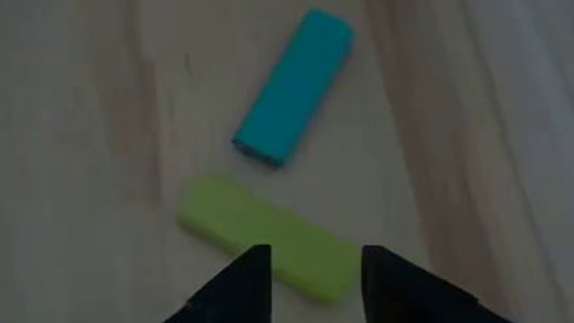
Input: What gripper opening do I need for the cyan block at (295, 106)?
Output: I'd say 2.6 cm.
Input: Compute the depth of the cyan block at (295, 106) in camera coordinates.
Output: Roughly 20.2 cm.
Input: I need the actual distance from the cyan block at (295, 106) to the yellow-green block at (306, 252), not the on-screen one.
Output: Roughly 6.4 cm in a straight line.
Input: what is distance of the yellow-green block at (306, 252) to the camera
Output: Estimated at 18.3 cm.
